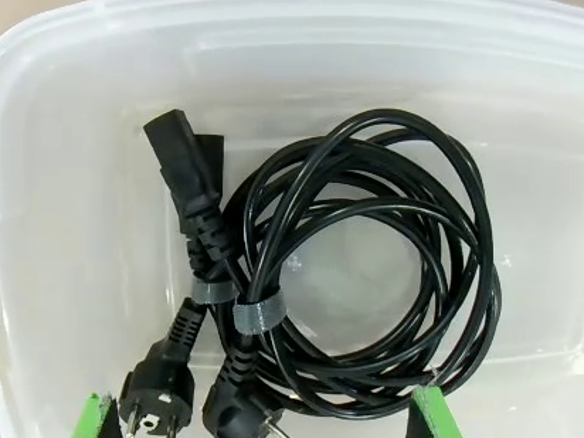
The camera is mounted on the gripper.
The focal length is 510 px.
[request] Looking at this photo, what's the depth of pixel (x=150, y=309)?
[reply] I'd estimate 25.1 centimetres.
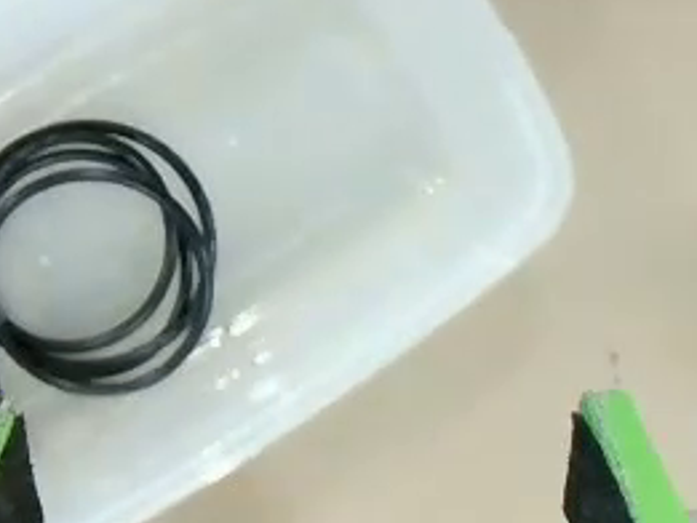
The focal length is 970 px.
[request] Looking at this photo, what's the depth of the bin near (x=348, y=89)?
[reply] I'd estimate 49.8 centimetres.
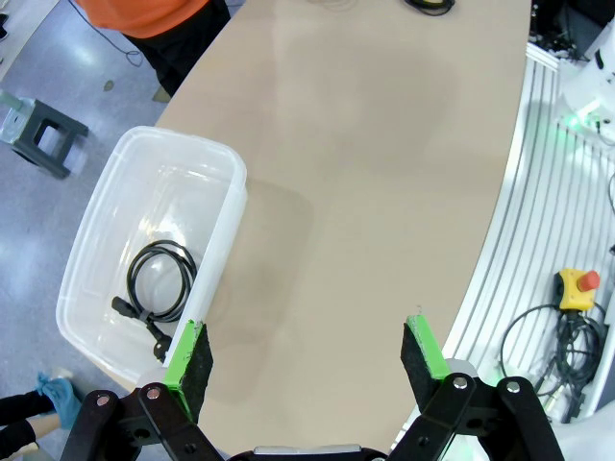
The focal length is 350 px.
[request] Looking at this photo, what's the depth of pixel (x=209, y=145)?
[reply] I'd estimate 43.7 centimetres.
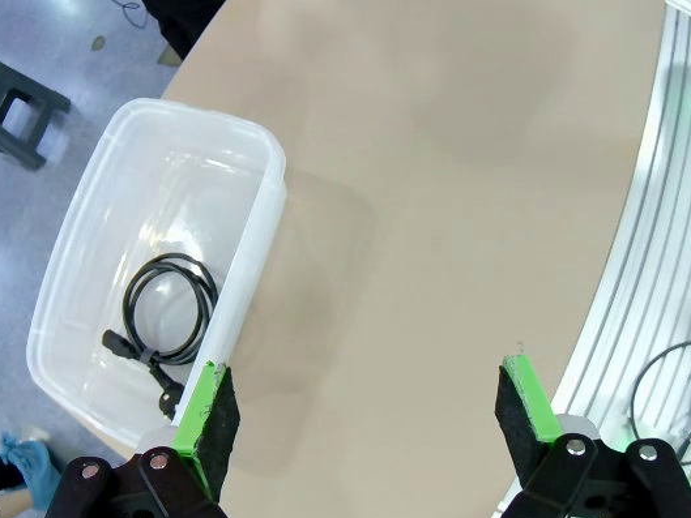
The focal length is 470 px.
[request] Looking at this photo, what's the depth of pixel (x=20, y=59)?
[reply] I'd estimate 180.9 centimetres.
